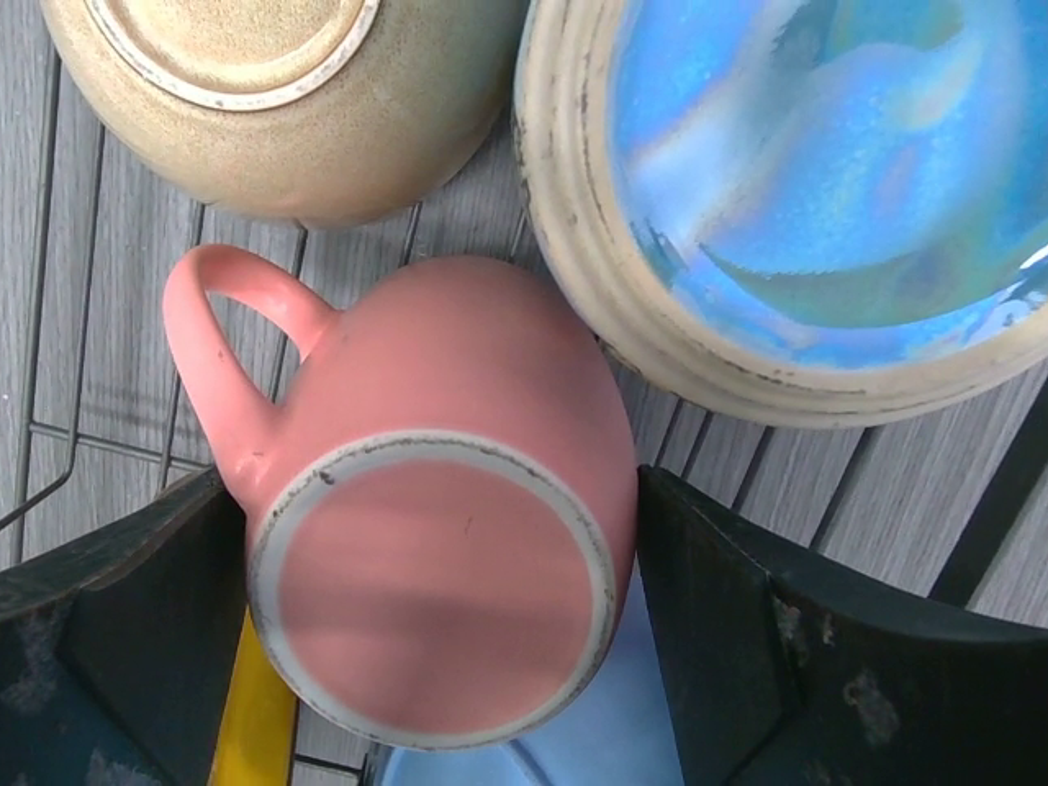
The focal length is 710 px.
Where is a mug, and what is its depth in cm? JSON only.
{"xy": [429, 475], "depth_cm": 10.3}
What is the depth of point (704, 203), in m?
0.084
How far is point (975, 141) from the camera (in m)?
0.081
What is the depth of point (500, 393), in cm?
10.9
